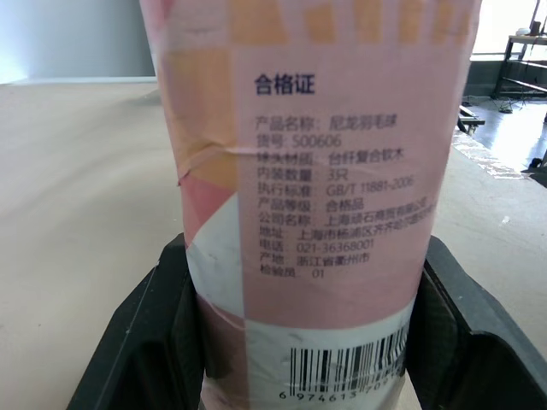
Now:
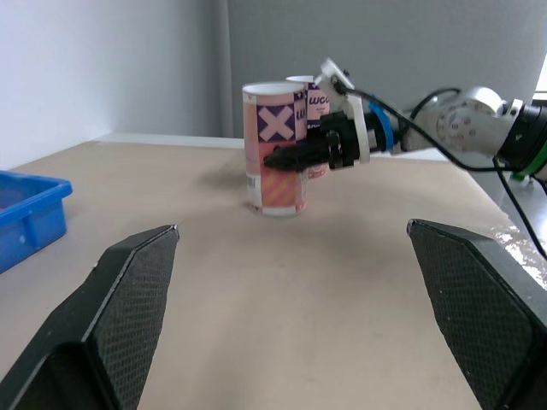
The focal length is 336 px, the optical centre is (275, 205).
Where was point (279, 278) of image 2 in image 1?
hidden
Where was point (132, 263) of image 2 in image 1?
on the gripper
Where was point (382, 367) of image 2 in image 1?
hidden
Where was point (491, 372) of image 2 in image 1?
on the gripper
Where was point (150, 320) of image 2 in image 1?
on the gripper
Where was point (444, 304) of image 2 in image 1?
on the gripper
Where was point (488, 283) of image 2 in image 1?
on the gripper
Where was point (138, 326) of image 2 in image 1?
on the gripper
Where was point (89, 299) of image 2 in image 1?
on the gripper
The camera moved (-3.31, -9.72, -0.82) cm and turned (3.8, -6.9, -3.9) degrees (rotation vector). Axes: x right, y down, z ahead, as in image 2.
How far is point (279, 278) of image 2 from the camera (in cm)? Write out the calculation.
Same point in image 1: hidden, so can't triangulate
Depth by eye ≈ 28.9 cm
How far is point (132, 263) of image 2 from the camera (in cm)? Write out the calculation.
Same point in image 1: it moves with the camera, so can't triangulate
Depth by eye ≈ 7.2 cm
